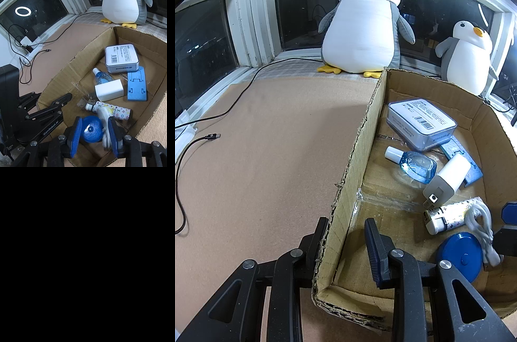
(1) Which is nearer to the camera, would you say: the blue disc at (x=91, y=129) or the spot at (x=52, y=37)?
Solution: blue disc at (x=91, y=129)
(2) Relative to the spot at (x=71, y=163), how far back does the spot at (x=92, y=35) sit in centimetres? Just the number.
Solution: 22.2
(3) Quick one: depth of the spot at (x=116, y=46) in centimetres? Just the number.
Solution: 20.2
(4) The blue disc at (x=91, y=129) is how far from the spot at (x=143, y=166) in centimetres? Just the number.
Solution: 12.7
